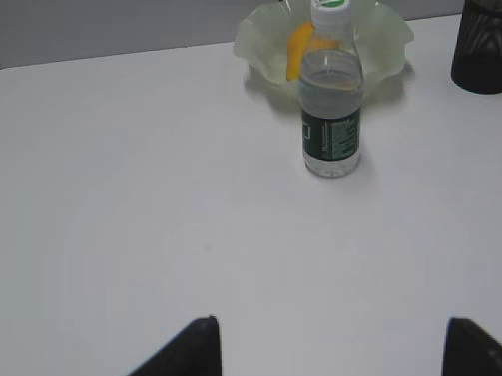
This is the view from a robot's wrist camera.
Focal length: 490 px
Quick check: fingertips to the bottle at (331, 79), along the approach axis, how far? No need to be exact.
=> Roughly 0.34 meters ahead of the tips.
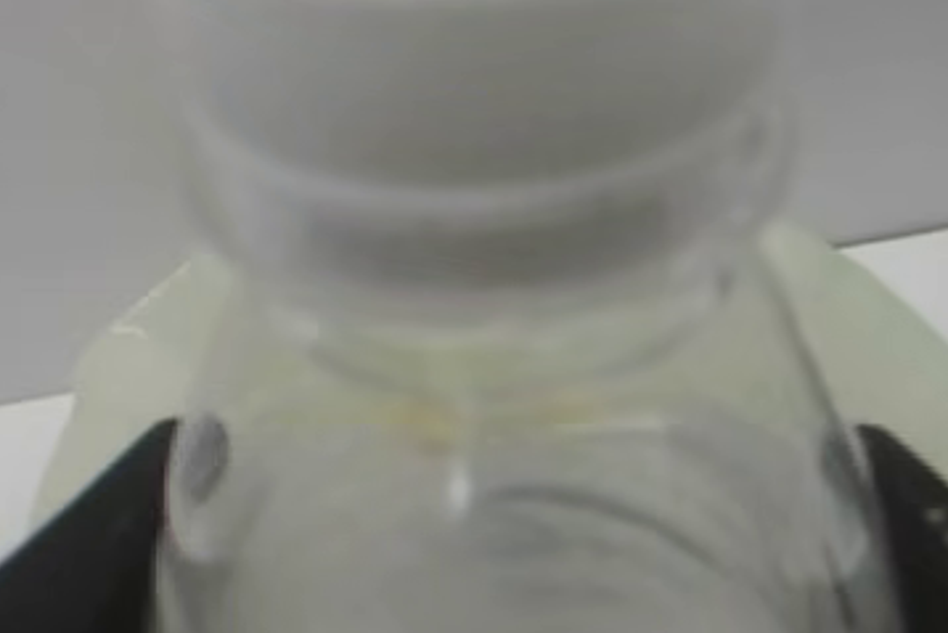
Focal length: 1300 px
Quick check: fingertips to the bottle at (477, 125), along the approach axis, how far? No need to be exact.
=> Roughly 0.22 meters ahead of the tips.
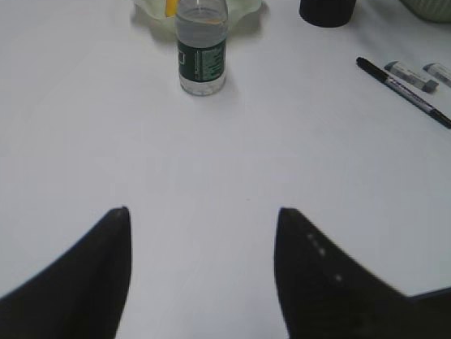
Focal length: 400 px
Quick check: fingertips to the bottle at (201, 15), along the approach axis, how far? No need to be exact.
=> Roughly 0.34 meters ahead of the tips.
